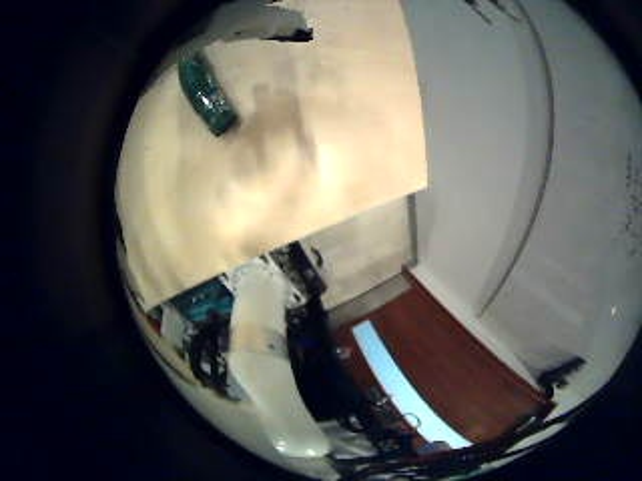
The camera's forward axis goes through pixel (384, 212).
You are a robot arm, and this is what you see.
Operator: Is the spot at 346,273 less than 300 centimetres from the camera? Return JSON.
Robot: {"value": true}
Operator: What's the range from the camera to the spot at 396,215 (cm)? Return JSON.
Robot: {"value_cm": 124.4}
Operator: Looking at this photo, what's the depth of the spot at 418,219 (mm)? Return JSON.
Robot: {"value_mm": 1226}
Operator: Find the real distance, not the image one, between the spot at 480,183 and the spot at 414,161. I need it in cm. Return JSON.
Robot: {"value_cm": 53.9}
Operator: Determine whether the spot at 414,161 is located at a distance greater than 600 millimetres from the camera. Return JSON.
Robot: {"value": false}
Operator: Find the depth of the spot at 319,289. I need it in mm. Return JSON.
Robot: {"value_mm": 770}
